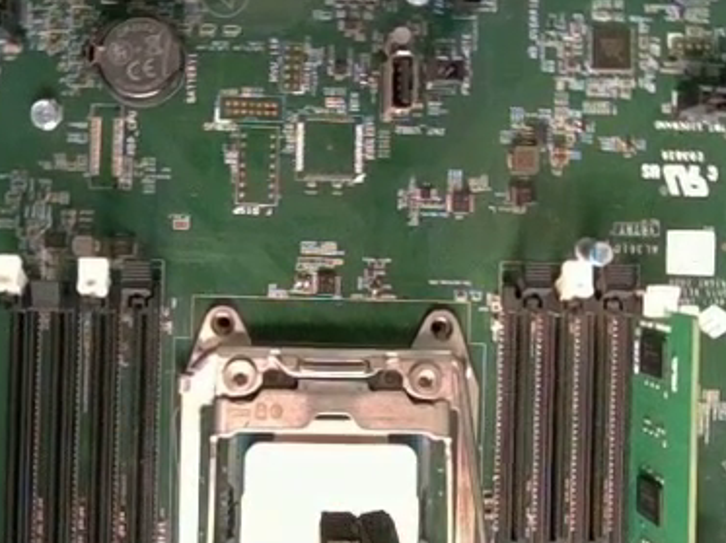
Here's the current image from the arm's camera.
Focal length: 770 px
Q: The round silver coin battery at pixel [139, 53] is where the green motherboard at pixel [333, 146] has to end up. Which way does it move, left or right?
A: left
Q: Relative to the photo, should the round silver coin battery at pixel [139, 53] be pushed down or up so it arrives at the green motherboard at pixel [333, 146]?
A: down
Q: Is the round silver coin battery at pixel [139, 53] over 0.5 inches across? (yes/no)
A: yes
